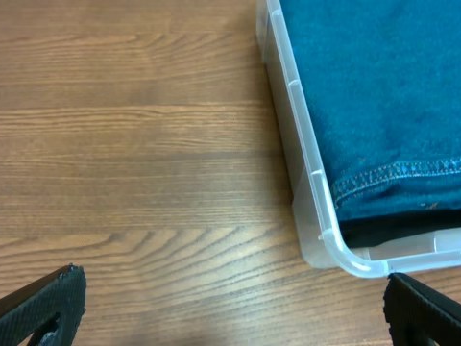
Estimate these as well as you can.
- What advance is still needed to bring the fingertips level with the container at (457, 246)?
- about 12 cm
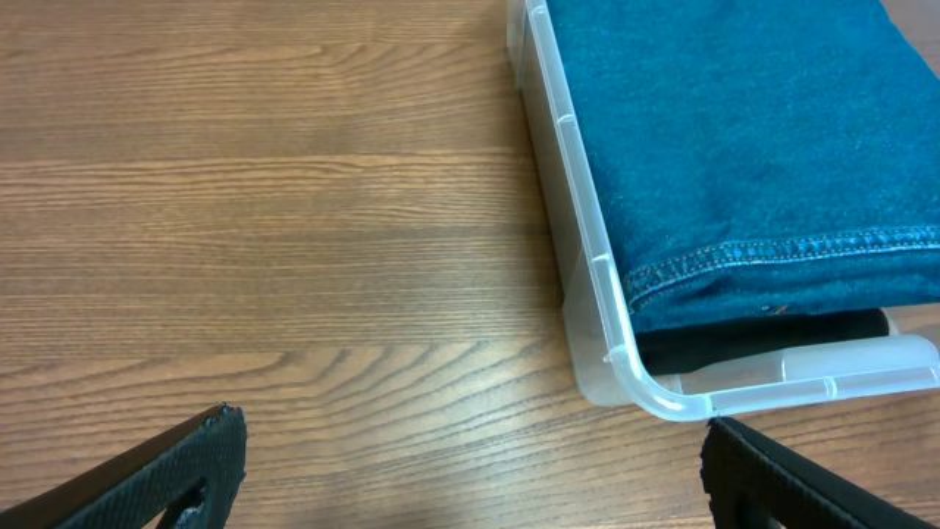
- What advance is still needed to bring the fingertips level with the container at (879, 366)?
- about 12 cm
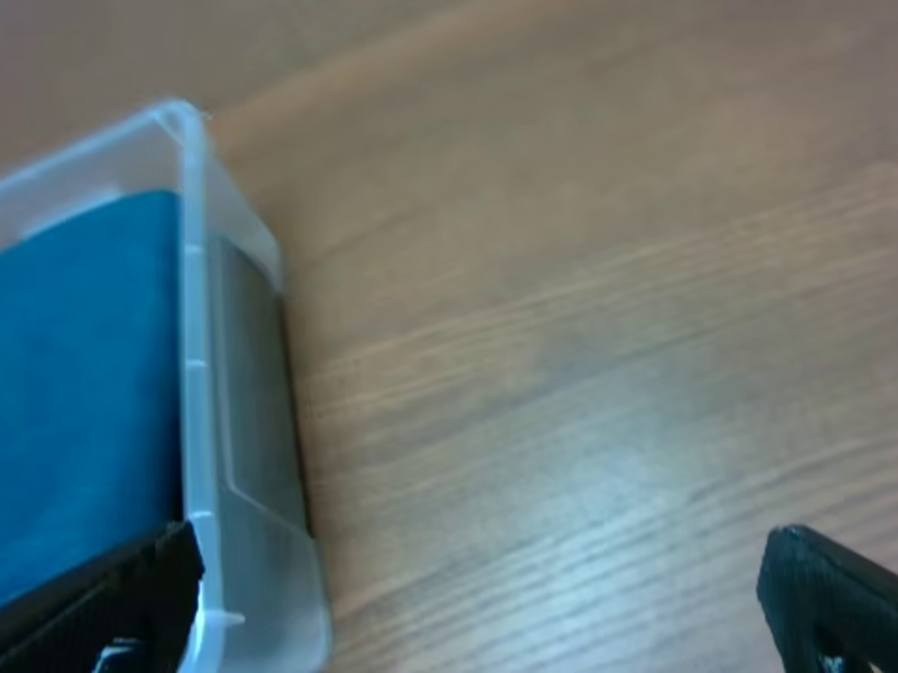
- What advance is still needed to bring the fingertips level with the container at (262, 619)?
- about 13 cm
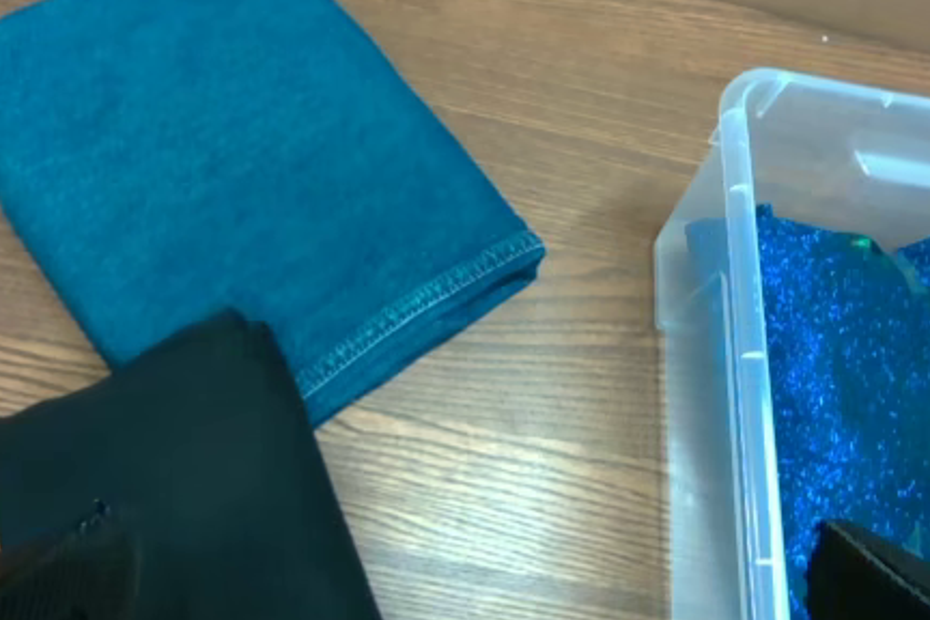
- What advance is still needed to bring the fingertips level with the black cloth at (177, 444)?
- about 16 cm
